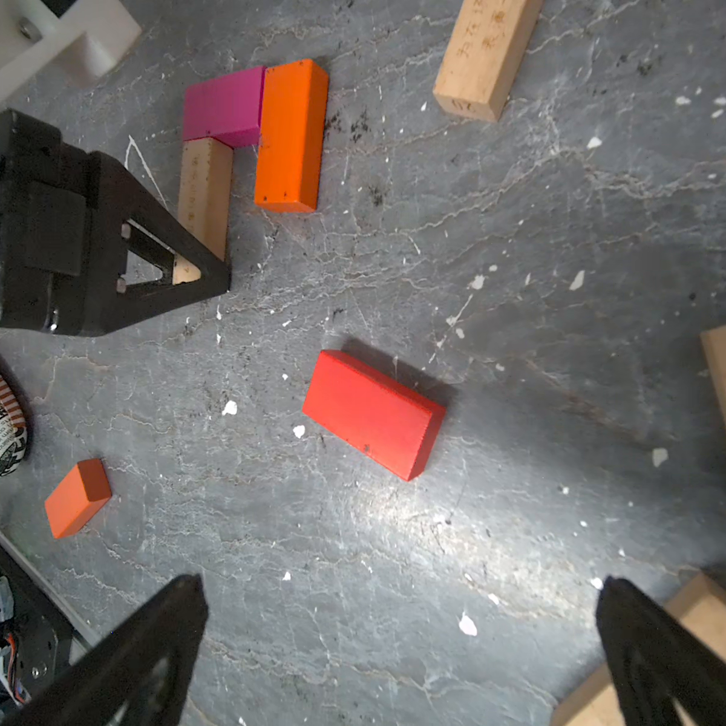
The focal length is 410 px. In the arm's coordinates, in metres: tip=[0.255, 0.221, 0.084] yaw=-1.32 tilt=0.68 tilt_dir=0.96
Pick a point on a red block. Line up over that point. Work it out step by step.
Red block: at (373, 412)
Spot straight below the gripper: (498, 506)
Error right in the image ~ -0.048 m
Error up in the image ~ 0.033 m
Image right, in the arm's axes = (cos(yaw), sin(yaw)) = (cos(-1.32), sin(-1.32)) = (0.248, -0.969)
Image up, in the arm's axes = (-sin(yaw), cos(yaw)) = (0.969, 0.248)
Move = error right * image right + error up * image up = -0.048 * (0.248, -0.969) + 0.033 * (0.969, 0.248) = (0.020, 0.055) m
Goal = tip + move = (0.255, 0.221) + (0.020, 0.055) = (0.275, 0.276) m
Distance to move = sqrt(0.020**2 + 0.055**2) = 0.059 m
Lined up to begin with (within 0.02 m)? 0.059 >= 0.02, so no
